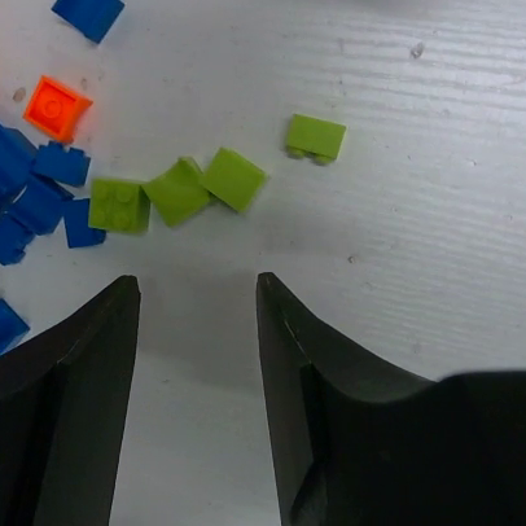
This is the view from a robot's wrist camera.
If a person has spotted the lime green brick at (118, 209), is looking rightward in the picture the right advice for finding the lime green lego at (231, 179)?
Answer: Yes.
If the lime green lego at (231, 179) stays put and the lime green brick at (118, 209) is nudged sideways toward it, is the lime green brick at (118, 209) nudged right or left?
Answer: Right.
